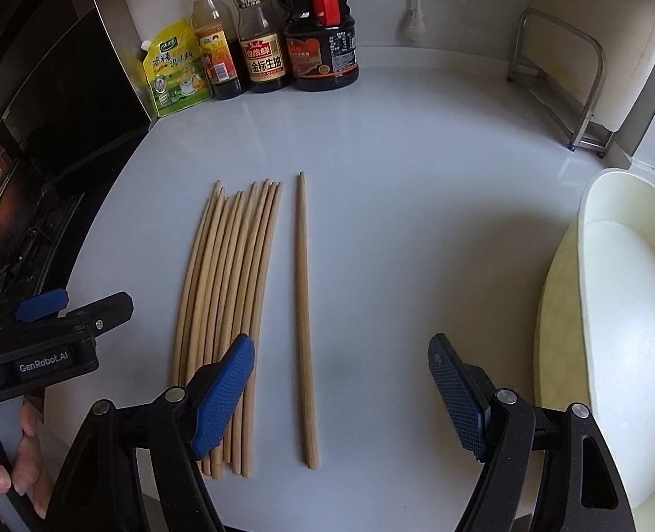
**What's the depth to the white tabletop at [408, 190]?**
About 9.1 inches.

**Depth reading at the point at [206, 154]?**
About 12.1 inches.

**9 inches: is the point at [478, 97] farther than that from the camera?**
Yes.

